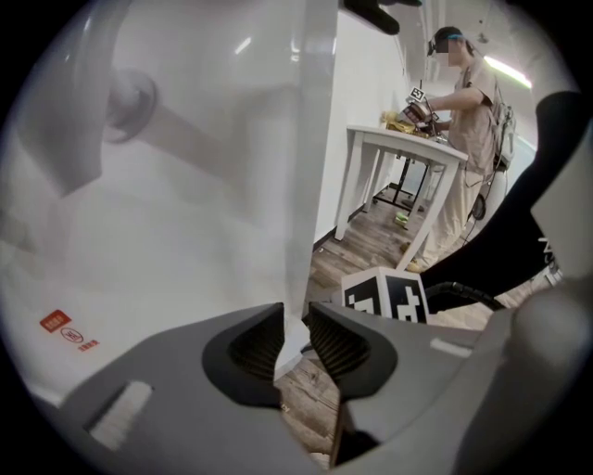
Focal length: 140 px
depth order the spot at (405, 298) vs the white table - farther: the white table
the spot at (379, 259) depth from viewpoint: 89 centimeters
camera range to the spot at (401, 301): 9 centimeters
